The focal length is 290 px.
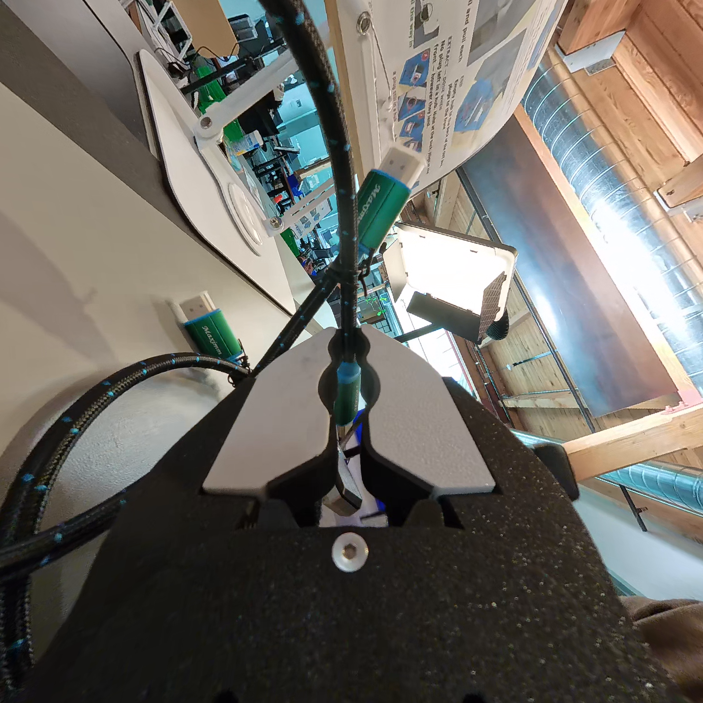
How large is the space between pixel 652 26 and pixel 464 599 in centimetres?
323.1

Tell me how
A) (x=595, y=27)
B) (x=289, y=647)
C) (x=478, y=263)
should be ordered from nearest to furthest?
(x=289, y=647)
(x=478, y=263)
(x=595, y=27)

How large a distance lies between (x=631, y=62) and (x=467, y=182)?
1736 millimetres

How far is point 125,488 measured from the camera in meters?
0.086

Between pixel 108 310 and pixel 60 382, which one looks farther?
pixel 108 310

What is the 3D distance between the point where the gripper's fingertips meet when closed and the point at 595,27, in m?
3.081

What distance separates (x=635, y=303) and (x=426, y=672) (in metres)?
2.654

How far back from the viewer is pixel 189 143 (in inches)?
9.43

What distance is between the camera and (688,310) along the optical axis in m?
1.415

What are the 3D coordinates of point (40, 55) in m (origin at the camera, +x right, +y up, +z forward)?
(-0.131, 0.125, 0.124)

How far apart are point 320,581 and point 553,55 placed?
8.977 feet

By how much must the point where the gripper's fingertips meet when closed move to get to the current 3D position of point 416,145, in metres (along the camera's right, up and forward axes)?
(0.080, 0.242, 0.217)

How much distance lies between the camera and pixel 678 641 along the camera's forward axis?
8.88 inches

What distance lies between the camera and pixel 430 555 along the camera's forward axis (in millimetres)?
49

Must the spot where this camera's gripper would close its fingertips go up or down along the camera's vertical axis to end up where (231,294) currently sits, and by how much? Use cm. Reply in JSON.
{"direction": "up", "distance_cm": 3.4}

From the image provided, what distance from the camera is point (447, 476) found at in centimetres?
6.6

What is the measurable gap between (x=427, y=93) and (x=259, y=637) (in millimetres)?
414

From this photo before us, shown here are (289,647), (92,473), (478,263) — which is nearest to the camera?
(289,647)

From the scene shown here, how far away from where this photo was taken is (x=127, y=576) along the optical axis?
1.97 inches

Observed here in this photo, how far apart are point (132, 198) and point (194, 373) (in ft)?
0.309

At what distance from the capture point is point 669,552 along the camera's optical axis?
2.482 meters

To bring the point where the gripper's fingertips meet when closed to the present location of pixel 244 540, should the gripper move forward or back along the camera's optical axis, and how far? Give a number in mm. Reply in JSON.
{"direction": "back", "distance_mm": 93}

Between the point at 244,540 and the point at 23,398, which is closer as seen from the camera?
the point at 244,540

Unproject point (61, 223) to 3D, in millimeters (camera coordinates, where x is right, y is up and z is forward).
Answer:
(-103, 46, 105)

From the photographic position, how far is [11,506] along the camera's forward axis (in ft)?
0.212

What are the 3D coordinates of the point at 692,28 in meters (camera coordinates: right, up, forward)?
(1.887, 1.786, 1.630)

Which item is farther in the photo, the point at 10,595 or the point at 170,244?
the point at 170,244
